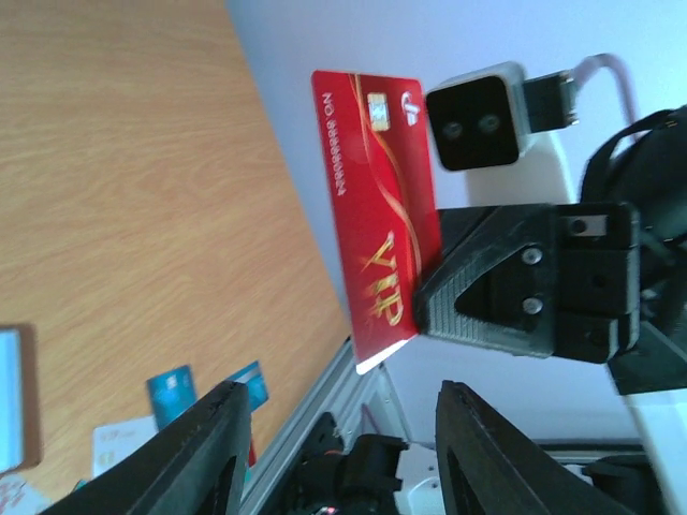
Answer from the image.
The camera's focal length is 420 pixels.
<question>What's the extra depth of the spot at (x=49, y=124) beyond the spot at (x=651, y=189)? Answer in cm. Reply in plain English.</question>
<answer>About 15.7 centimetres.</answer>
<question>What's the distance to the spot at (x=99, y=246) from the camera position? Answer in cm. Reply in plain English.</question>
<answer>The depth is 38.7 centimetres.</answer>
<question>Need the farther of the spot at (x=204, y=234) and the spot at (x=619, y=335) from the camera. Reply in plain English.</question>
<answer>Farther: the spot at (x=204, y=234)</answer>
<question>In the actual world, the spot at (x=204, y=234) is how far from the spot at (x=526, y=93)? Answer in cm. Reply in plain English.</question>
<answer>roughly 40.8 centimetres</answer>
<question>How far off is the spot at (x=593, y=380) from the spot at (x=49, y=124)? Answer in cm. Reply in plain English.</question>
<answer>Roughly 80.7 centimetres in a straight line.</answer>
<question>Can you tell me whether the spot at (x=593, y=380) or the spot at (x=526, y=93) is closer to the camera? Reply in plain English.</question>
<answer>Pretty sure it's the spot at (x=526, y=93).</answer>
